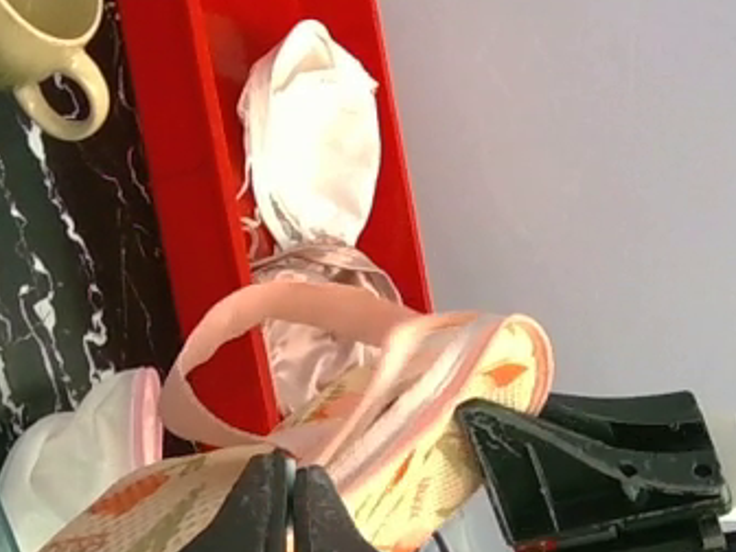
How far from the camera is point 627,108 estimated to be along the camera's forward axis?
2.660ft

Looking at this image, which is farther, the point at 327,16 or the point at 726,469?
the point at 327,16

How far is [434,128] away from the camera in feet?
2.912

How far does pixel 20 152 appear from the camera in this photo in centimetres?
51.3

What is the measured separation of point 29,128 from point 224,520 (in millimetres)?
476

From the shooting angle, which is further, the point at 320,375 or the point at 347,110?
the point at 347,110

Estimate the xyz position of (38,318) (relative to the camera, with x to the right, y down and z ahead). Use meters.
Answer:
(-0.198, 0.025, 0.499)

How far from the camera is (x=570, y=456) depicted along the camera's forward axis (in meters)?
0.381

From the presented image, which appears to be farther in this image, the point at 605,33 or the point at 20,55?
the point at 605,33

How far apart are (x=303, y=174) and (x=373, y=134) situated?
7.4 centimetres

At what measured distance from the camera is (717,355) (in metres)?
0.829

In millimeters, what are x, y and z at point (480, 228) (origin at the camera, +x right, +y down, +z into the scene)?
(114, -46, 893)

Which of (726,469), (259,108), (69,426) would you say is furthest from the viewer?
(259,108)

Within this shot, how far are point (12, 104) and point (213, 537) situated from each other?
48.0 centimetres

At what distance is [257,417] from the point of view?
56.1 centimetres

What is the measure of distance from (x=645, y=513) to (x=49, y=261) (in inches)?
14.40

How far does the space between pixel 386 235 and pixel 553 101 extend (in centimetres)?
20.3

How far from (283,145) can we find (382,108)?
5.16 inches

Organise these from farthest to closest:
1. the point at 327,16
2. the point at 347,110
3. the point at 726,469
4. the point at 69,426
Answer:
the point at 327,16, the point at 347,110, the point at 69,426, the point at 726,469

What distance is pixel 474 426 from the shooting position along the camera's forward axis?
0.371m

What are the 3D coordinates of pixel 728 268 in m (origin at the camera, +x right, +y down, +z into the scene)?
(0.328, -0.005, 0.807)

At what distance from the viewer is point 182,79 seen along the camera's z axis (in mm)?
578

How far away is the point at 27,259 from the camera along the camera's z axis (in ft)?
1.644
